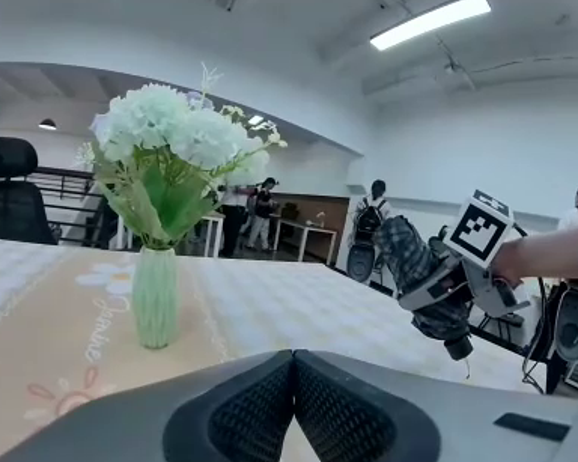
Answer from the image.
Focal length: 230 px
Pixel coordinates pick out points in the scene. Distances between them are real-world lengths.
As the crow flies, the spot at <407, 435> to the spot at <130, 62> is 272 centimeters.
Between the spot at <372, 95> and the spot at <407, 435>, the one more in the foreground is the spot at <407, 435>.
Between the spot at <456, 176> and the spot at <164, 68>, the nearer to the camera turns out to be the spot at <164, 68>.
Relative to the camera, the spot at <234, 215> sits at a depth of 317 centimeters.
